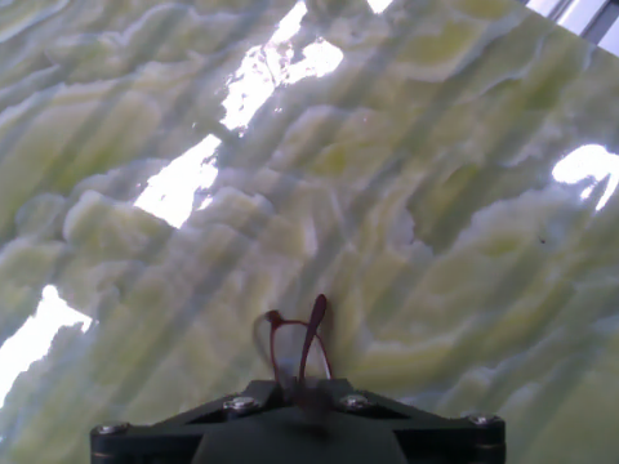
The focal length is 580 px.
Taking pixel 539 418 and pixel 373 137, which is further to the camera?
pixel 373 137

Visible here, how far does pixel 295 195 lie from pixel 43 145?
160 mm

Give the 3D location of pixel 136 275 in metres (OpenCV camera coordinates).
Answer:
(-0.094, 0.023, 0.315)

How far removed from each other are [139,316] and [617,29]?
27.8cm

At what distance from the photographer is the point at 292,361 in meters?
0.286

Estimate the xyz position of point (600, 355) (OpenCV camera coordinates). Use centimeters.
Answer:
(12.6, 5.3, 25.4)

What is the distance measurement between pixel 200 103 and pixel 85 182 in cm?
8.0

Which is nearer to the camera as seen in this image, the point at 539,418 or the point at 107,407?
the point at 539,418

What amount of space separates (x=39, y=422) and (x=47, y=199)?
123 millimetres

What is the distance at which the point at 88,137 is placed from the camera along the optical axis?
339 mm

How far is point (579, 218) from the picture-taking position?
0.267 m

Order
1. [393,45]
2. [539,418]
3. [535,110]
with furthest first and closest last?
[393,45]
[535,110]
[539,418]

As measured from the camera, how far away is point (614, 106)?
27.2 cm

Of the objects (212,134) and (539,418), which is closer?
(539,418)

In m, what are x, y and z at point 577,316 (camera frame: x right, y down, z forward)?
(0.118, 0.037, 0.259)

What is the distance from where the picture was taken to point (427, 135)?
0.953 feet

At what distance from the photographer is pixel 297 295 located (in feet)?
0.957

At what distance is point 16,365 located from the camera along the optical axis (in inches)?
12.71

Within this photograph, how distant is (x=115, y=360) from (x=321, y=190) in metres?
0.141

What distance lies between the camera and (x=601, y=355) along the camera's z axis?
0.835ft

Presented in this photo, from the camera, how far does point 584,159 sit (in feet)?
0.888

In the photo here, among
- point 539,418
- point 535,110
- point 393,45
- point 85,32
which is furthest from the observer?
point 85,32

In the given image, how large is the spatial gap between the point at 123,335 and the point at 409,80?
201mm
